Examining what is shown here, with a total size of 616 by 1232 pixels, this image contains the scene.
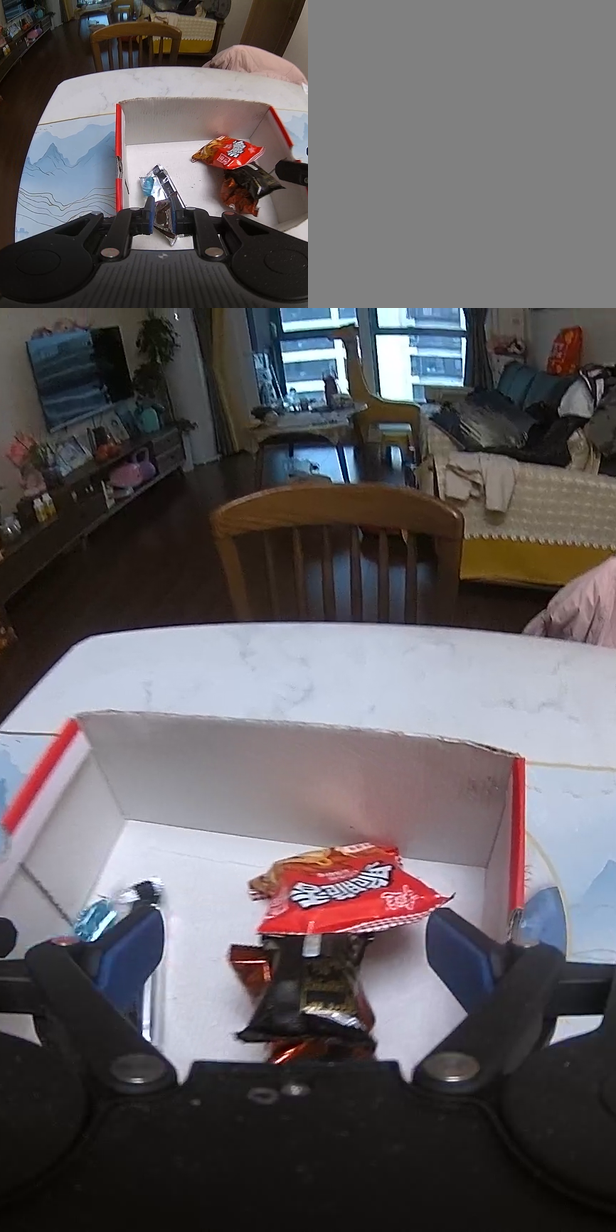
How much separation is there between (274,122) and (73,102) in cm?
45.2

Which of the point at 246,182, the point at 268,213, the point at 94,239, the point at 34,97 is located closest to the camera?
the point at 94,239

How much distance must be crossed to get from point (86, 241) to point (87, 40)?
3.116 metres

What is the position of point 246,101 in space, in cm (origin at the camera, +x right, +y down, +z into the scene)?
(16.0, -9.2, 27.0)

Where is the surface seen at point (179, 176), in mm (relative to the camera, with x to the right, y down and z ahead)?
(45, 40, 308)

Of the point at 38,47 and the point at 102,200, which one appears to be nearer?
the point at 102,200

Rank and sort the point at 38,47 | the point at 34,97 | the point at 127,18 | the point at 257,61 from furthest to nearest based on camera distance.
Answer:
the point at 127,18 > the point at 38,47 > the point at 34,97 > the point at 257,61

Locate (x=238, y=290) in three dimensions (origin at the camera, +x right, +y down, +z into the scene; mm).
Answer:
(25, 41, 37)

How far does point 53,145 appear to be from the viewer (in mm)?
334

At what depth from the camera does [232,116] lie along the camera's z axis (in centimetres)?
29.7

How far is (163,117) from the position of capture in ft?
0.945

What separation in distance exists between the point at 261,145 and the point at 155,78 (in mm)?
325

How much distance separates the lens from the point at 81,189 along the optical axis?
0.288m

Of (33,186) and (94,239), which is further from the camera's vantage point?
(33,186)

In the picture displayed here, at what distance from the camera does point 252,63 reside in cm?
64.1

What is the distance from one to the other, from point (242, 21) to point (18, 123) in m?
2.688

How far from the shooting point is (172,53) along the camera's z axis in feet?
2.649

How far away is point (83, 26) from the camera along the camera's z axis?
9.246 ft

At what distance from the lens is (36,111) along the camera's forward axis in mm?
1442

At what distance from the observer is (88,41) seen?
2291mm

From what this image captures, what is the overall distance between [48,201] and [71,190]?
52 mm

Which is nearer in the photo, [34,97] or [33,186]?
[33,186]

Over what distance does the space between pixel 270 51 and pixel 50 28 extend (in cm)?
437.9
